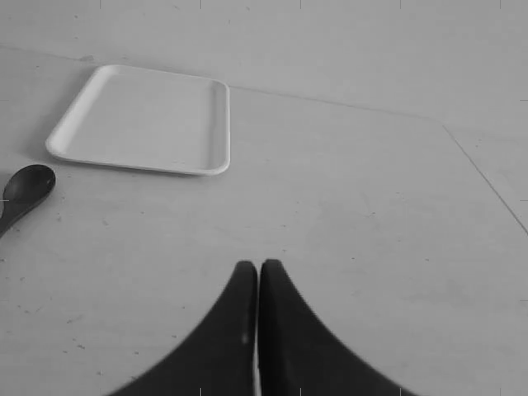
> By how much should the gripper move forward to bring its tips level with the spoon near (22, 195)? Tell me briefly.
I'd say 0.241 m.
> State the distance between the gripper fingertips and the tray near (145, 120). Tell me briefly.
About 0.449 m from the tray near (145, 120).
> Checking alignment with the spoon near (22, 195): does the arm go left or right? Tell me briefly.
Looks like left.
